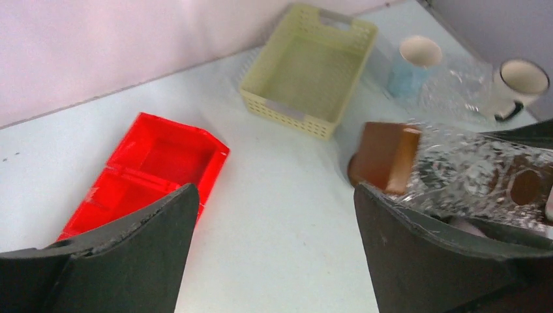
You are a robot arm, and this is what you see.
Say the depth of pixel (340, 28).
Approx. 66.7 centimeters
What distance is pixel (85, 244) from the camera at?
Approx. 7.3 centimeters
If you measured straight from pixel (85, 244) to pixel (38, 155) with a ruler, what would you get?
Approx. 69.0 centimeters
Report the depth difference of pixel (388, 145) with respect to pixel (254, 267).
Approx. -23.7 centimeters
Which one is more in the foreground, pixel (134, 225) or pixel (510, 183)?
Pixel (134, 225)
